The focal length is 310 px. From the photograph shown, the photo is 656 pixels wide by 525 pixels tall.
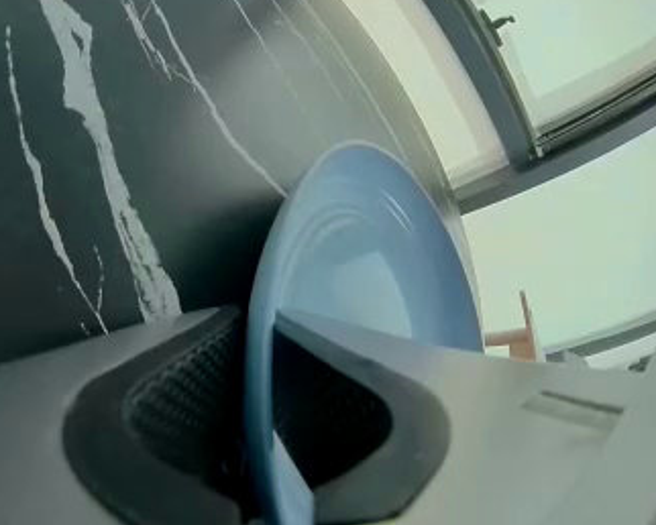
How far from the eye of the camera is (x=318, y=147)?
20.2 cm

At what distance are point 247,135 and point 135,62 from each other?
6.7cm

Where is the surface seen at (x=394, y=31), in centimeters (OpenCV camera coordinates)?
(22.0, -61.4, 70.7)

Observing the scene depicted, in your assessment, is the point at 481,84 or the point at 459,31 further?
the point at 481,84

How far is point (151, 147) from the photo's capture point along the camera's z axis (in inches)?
3.83

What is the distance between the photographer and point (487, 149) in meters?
0.972

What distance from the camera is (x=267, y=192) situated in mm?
149

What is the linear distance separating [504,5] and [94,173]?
1.024 meters

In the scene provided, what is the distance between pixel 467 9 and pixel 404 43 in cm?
19.7

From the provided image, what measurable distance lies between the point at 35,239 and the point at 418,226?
23.8cm

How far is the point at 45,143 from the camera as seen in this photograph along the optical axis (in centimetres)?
6.4

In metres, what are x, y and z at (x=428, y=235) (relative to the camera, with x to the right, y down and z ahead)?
(0.081, -0.020, 0.254)

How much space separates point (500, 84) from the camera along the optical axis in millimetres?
759

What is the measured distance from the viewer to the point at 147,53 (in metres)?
0.098

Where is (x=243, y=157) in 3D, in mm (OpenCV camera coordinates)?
(-40, -50, 139)

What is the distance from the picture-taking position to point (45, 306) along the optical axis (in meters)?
0.064

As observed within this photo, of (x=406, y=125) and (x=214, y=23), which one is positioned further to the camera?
(x=406, y=125)

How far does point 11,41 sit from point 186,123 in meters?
0.079

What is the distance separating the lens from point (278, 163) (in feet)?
0.525

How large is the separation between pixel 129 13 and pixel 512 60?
103.8 cm

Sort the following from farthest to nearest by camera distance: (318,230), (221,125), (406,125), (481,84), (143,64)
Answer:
(481,84)
(406,125)
(318,230)
(221,125)
(143,64)

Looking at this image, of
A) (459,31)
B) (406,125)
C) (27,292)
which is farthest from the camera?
(459,31)

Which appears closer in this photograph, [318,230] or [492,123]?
[318,230]
